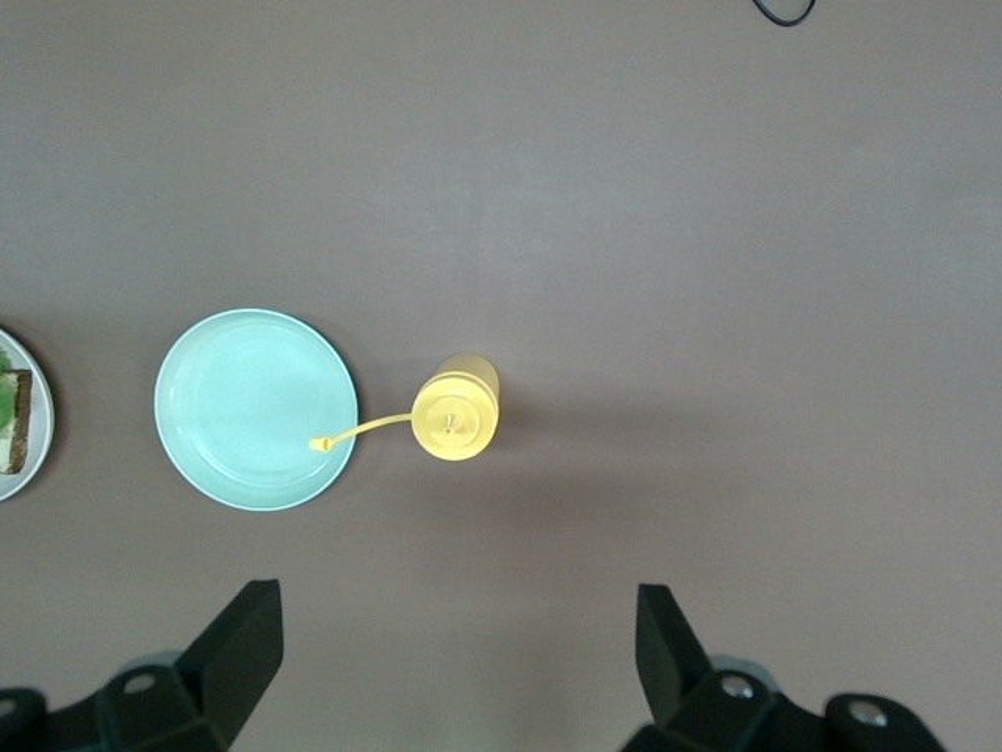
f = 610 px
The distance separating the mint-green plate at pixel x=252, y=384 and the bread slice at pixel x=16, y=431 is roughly 0.246 metres.
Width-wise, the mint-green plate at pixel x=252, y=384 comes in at 0.196 metres.
